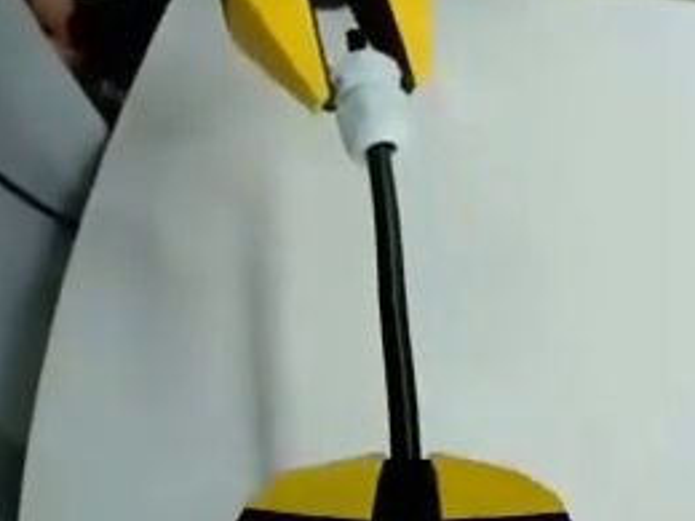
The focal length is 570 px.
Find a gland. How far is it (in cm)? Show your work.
Pixel: (367, 105)
Endpoints: (335, 106), (407, 106)
Span in pixels = 407 - 335 = 72 px
True span: about 1.9 cm
Distance = focal length * true span / span in pixels = 570 * 1.9 / 72 = 15.0 cm
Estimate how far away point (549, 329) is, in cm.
24.9
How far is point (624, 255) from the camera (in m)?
0.289
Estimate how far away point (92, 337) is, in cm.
22.4
